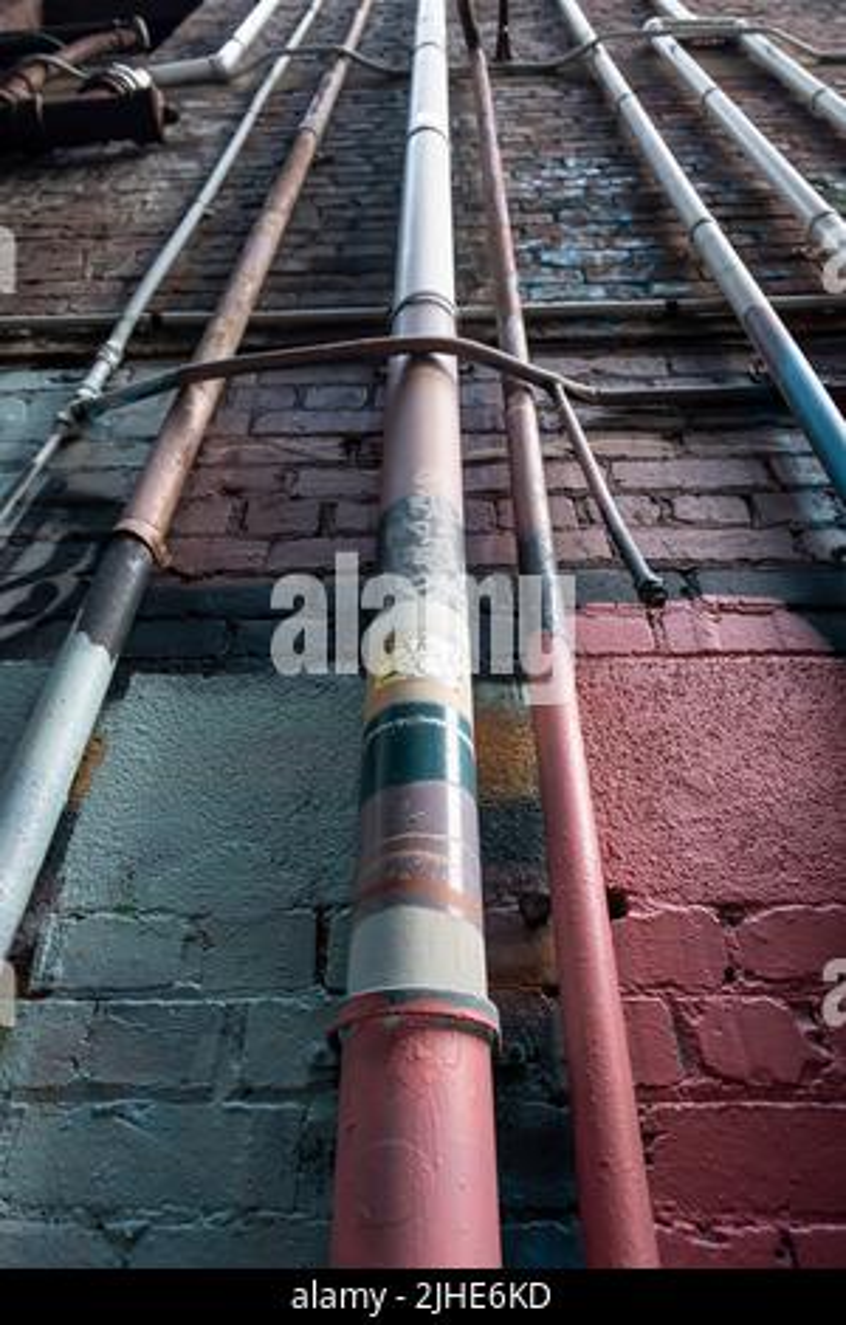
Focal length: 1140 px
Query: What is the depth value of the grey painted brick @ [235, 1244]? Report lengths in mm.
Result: Approximately 1038 millimeters
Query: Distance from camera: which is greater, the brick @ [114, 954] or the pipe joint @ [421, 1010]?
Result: The brick
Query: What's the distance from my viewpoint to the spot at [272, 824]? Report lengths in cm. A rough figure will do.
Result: Approximately 130 centimeters
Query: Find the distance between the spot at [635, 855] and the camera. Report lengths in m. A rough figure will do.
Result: Approximately 1.26 meters
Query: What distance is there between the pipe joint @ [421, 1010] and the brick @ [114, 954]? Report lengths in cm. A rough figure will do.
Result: Approximately 41 centimeters
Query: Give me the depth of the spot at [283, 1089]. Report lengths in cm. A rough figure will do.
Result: Approximately 112 centimeters
